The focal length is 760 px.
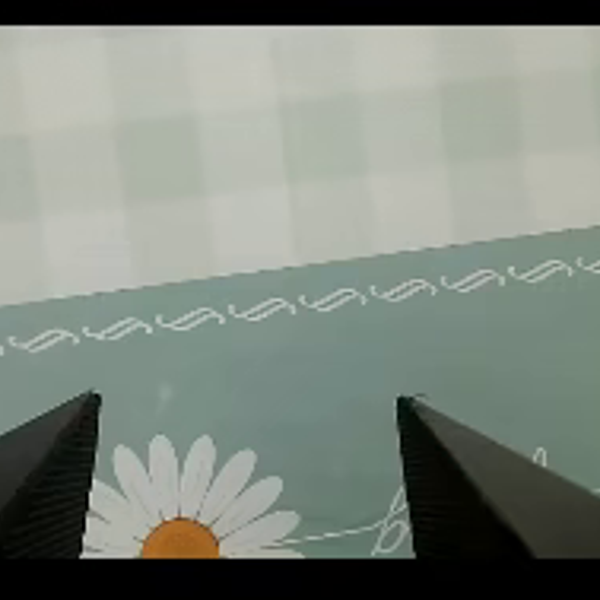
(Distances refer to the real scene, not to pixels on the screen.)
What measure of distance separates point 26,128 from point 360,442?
0.218 metres

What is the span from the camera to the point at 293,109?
36.4 cm

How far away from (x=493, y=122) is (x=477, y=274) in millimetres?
75

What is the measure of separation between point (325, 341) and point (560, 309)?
11.9 centimetres

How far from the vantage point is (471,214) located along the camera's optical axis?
37.9 centimetres

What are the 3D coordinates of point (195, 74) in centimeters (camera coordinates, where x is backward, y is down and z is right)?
(-35.7, -10.6, -4.9)

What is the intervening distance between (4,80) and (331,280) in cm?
17.9

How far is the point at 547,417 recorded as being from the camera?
389mm

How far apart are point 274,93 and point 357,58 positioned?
4.3cm

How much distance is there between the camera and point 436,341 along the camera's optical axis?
0.380 metres

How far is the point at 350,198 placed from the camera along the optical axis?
1.215 feet

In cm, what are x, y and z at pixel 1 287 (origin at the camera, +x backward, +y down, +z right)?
(-35.1, -0.6, -14.0)

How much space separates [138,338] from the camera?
1.181ft

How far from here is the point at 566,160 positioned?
385 millimetres

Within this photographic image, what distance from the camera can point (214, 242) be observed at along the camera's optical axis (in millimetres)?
363

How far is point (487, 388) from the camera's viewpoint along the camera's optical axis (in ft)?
1.260

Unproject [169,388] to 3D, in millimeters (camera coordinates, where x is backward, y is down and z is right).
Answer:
(-363, 43, -62)

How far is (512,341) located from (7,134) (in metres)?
0.262
